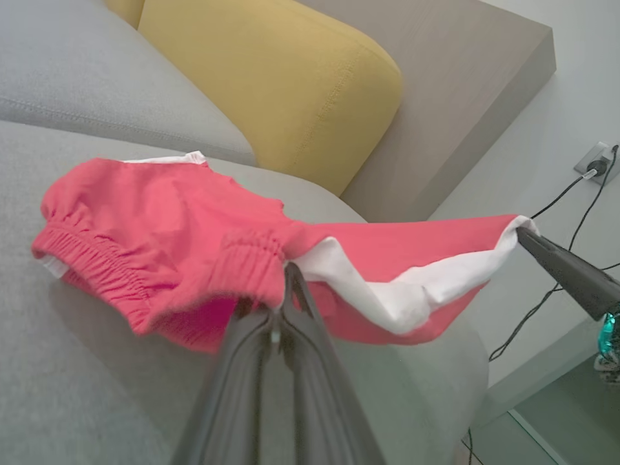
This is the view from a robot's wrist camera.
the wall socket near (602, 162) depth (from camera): 34.6 in
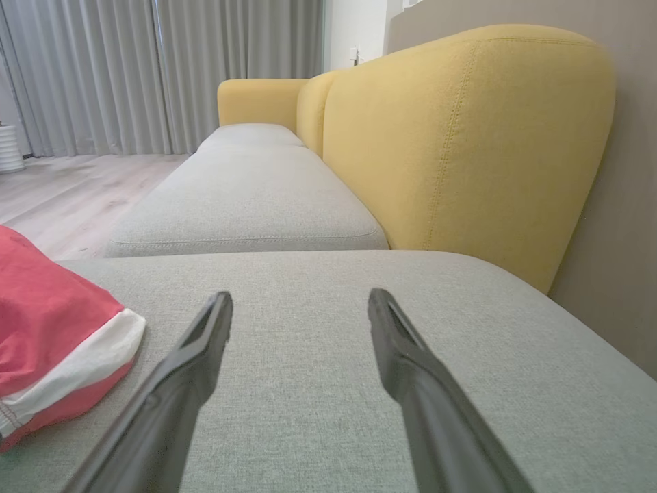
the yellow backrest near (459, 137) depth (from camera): 21.9 in
